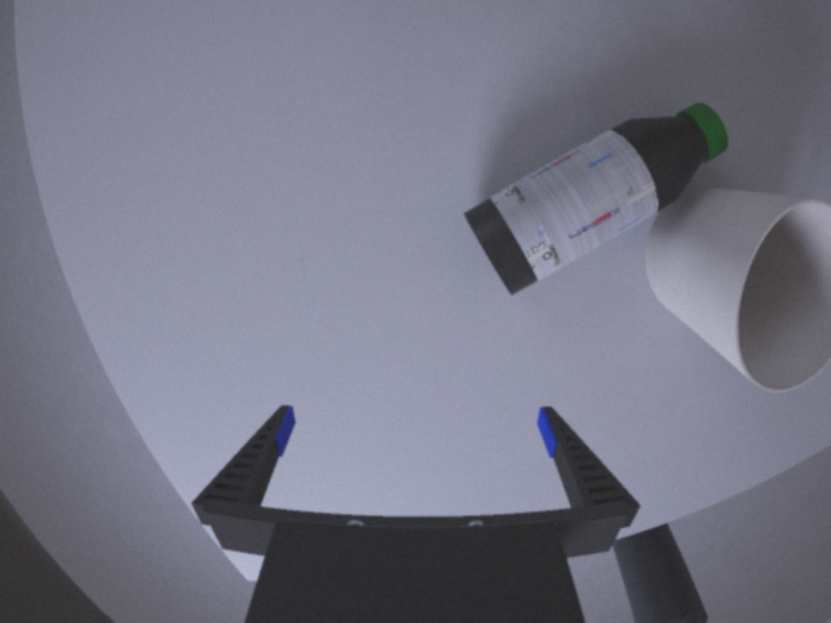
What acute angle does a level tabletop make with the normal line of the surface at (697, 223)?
around 1°
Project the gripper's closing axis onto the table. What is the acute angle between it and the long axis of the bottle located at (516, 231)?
around 33°
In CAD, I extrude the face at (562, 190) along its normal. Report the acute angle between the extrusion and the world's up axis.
around 31°
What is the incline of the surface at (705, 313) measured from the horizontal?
around 89°
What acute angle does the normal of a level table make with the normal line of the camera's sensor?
around 20°
